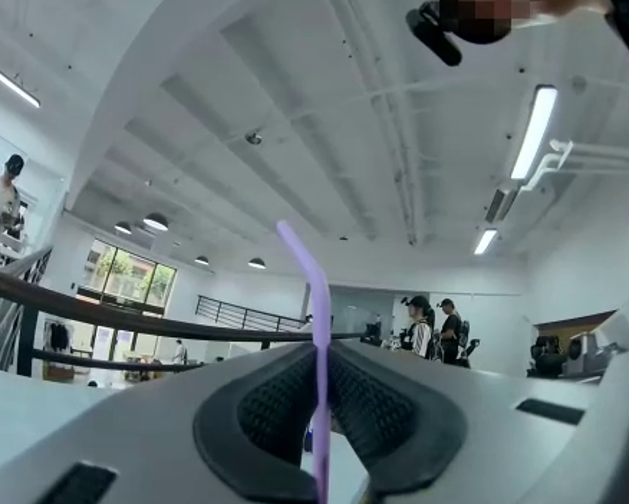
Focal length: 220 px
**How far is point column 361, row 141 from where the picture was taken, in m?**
around 2.937 meters

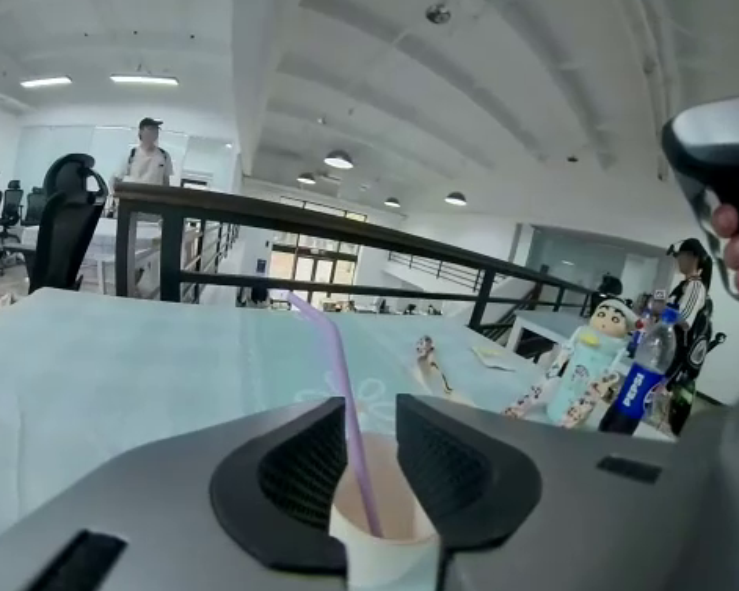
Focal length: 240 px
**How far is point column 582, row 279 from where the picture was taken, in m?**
around 4.522 meters

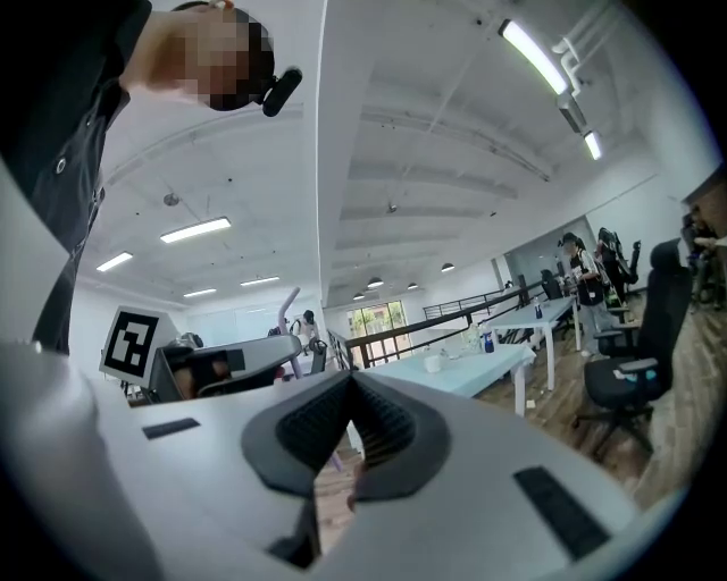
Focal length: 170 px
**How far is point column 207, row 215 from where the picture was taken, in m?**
around 2.617 meters

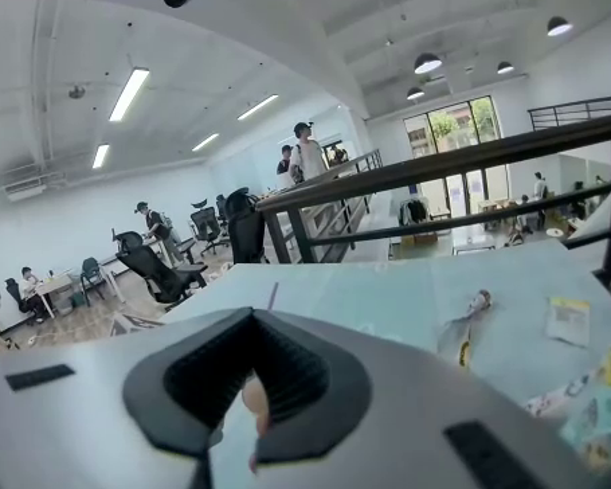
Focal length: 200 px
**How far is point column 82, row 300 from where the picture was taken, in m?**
around 3.049 meters

